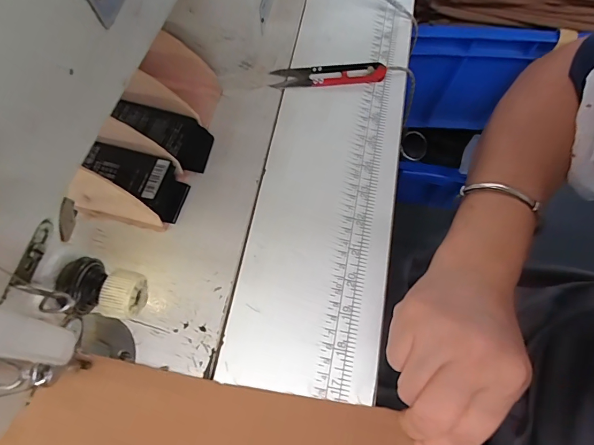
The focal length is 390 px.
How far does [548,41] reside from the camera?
48.9 centimetres

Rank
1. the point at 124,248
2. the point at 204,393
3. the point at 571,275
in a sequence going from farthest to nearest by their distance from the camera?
the point at 571,275 → the point at 124,248 → the point at 204,393

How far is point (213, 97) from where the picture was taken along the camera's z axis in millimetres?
352

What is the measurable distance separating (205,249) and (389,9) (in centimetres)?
30.3

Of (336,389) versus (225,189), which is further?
(225,189)

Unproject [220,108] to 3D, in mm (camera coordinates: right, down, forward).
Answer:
(-68, -102, 350)

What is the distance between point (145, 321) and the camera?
281 mm

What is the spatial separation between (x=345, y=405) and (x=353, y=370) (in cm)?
2.3

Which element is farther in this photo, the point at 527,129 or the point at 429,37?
the point at 429,37

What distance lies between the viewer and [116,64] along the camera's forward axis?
0.547 feet

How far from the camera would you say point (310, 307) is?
0.946 feet

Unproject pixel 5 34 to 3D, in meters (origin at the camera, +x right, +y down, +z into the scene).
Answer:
(-0.089, -0.057, 0.119)

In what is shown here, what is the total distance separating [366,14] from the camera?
39.8 centimetres

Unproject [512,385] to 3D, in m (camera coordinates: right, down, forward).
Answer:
(0.112, 0.085, 0.203)

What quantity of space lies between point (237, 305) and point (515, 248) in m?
0.197

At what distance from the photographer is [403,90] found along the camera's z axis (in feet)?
1.207

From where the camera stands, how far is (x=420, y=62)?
0.538 metres

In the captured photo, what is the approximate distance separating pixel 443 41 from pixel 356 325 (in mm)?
401

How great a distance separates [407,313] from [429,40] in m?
0.404

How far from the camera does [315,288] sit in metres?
0.294

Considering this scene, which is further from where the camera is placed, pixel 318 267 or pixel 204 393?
pixel 318 267

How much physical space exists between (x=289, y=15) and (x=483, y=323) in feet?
1.129

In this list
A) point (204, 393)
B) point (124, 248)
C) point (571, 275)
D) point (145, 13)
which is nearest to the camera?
point (145, 13)
